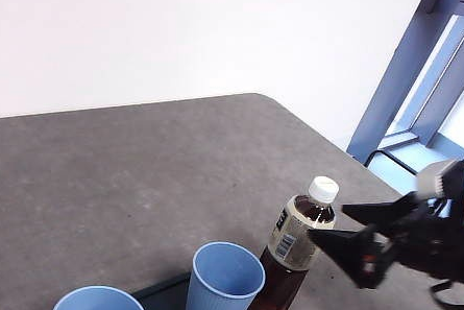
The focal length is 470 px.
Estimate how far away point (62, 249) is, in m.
0.62
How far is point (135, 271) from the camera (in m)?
0.64
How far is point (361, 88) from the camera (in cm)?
166.2
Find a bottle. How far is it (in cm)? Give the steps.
Position in the image: (287, 257)
Endpoints: (271, 236), (313, 258)
Size in the image = √((313 - 271)² + (258 - 236)²) = 47 px
Physical size ≈ 5.7 cm
Depth = focal length · physical size / size in the image = 470 · 5.7 / 47 = 57.0 cm
